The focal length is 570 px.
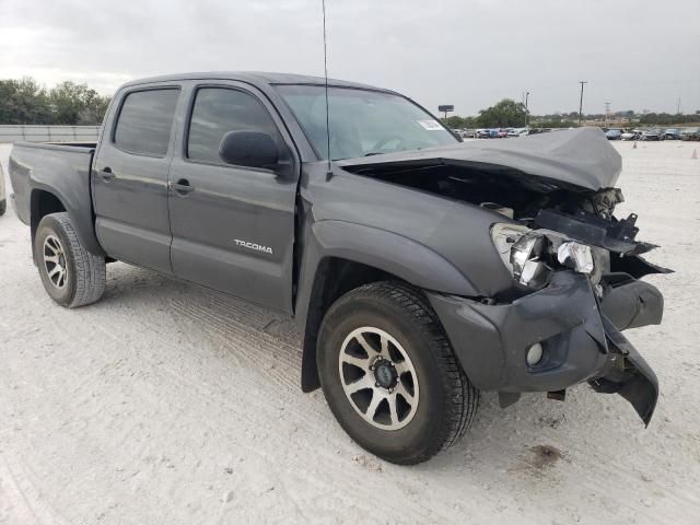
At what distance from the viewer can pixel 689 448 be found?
9.46 feet

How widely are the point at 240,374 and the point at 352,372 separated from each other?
42.9 inches

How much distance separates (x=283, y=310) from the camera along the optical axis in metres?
3.22

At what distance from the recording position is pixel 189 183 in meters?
3.60

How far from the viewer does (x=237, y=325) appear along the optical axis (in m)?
4.47

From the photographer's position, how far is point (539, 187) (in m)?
2.62

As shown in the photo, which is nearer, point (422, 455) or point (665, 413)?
point (422, 455)

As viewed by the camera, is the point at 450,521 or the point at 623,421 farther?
the point at 623,421

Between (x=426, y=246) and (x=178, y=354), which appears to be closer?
(x=426, y=246)

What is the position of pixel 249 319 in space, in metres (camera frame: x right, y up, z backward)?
(-0.80, -0.46, -4.59)

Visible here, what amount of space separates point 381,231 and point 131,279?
3.93 m

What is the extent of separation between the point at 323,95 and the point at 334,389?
1849 millimetres

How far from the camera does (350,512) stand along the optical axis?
8.01 feet

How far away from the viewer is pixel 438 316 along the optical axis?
2.44 m

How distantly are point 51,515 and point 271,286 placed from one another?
1.47 m

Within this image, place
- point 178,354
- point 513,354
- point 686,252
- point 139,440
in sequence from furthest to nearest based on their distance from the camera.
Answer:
point 686,252, point 178,354, point 139,440, point 513,354

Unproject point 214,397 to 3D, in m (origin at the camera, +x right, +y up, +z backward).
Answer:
(-0.80, -0.80, -3.38)

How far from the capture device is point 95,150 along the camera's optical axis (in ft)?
14.9

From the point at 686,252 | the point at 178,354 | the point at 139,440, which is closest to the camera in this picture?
the point at 139,440

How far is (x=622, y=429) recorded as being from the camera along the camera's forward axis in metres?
3.08

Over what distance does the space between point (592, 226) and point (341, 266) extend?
1.18 metres

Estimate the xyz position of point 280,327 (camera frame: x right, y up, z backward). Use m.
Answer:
(-0.54, -0.50, -4.43)

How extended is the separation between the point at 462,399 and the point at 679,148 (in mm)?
39670
